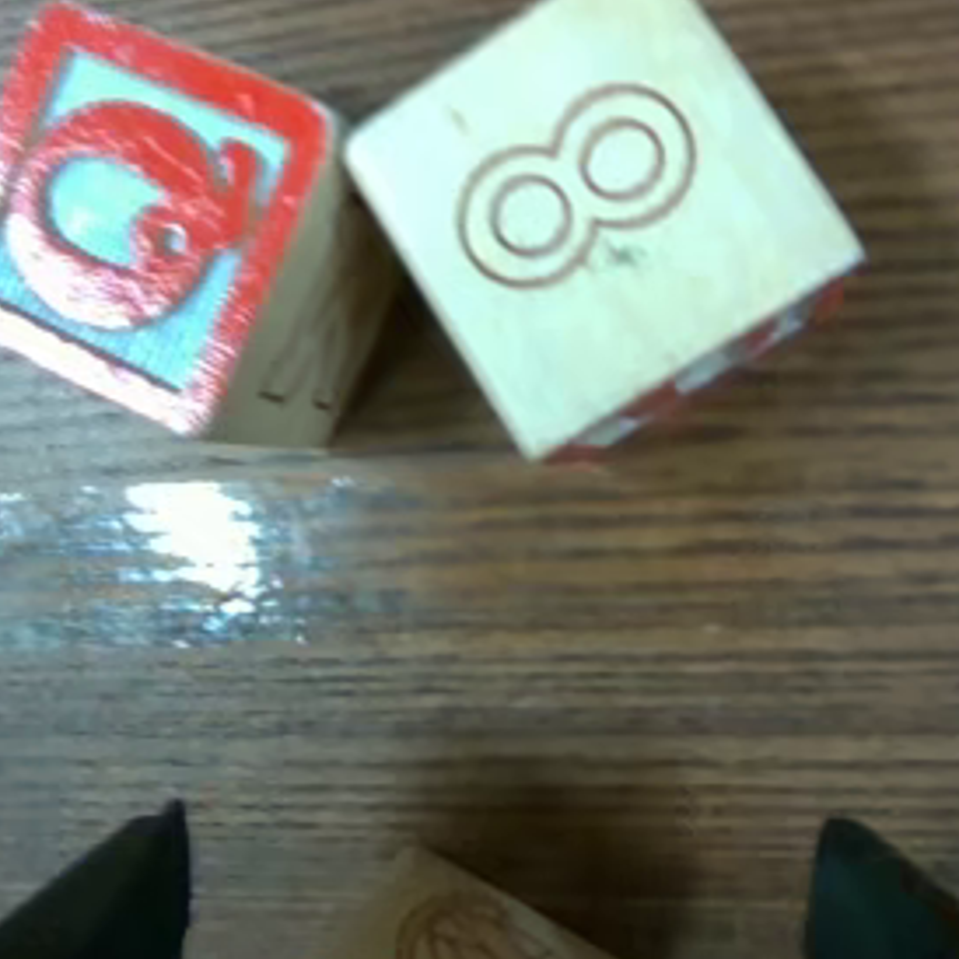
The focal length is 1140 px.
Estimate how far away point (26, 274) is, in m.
0.096
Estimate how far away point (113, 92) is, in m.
0.095
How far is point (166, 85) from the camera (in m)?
0.093
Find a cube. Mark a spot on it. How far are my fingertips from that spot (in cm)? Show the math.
Where the fingertips would meet: pixel (494, 872), depth ≈ 9.5 cm
Cube: pixel (621, 232), depth ≈ 8.6 cm
Ahead = object depth - fingertip depth = 8.6 - 9.5 = -0.9 cm
Right of the fingertips ≈ 1.0 cm
Down from the fingertips ≈ -5.2 cm
Total distance = sqrt(ahead^2 + right^2 + down^2) = sqrt((-0.9)^2 + 1.0^2 + (-5.2)^2) = 5.4 cm
